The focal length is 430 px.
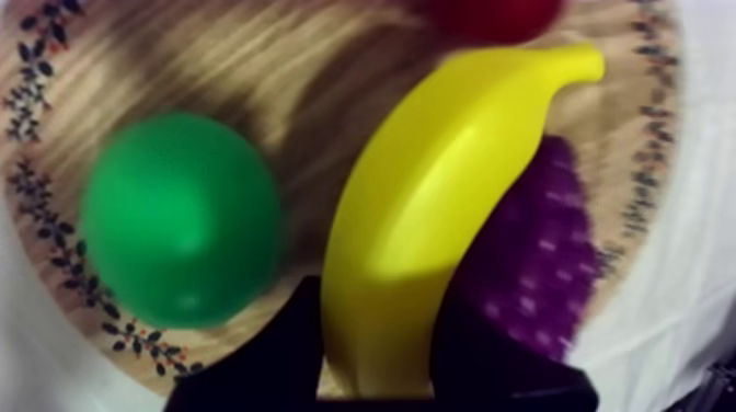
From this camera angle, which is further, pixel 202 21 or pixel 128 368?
pixel 128 368

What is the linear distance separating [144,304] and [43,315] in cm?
12.8

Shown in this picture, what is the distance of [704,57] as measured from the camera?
188mm

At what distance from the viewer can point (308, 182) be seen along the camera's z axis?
0.547ft

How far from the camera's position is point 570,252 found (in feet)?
0.501

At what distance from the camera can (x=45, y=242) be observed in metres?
0.144

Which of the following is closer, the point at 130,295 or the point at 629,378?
the point at 130,295

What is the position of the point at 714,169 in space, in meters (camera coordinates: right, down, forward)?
(0.246, -0.028, 0.224)

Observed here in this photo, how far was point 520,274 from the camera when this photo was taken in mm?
150

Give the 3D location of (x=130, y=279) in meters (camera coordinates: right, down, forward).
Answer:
(-0.065, 0.019, 0.101)

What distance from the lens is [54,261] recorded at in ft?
0.487

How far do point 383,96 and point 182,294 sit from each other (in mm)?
102

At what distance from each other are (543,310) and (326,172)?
0.102m

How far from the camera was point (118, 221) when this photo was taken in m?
0.097

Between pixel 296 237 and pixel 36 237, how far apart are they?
11.9cm

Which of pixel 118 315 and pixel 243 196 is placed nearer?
pixel 243 196

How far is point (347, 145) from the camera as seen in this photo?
0.537 ft
